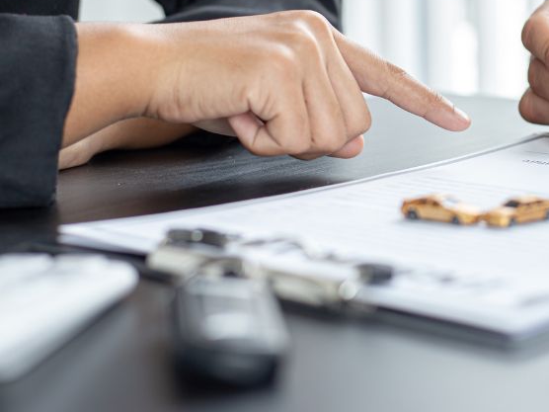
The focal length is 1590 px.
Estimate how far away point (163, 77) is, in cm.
76.4
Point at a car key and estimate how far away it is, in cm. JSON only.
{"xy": [228, 329], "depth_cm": 54.3}
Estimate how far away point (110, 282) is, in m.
0.585
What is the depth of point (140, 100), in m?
0.765
